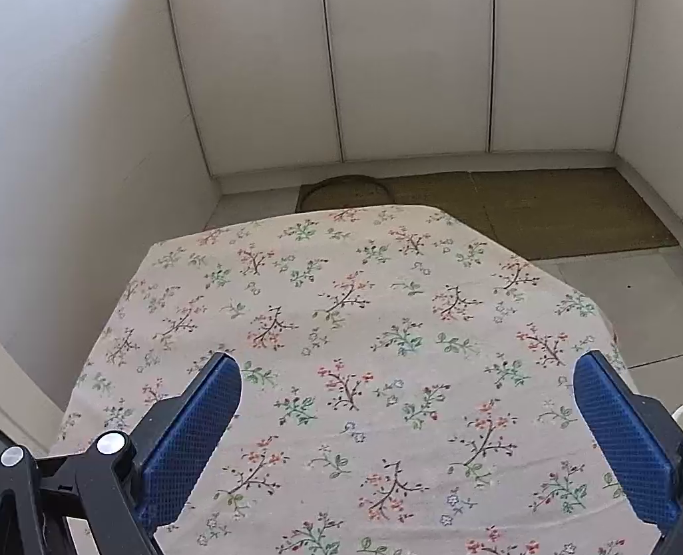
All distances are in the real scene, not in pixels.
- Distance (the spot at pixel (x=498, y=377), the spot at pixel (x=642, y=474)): 12 in
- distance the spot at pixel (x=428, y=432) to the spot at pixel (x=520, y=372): 4 in
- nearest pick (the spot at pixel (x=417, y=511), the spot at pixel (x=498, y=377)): The spot at pixel (x=417, y=511)
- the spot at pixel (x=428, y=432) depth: 13 in
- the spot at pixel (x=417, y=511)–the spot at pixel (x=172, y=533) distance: 8 in
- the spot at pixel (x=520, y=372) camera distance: 14 in
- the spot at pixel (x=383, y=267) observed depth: 19 in
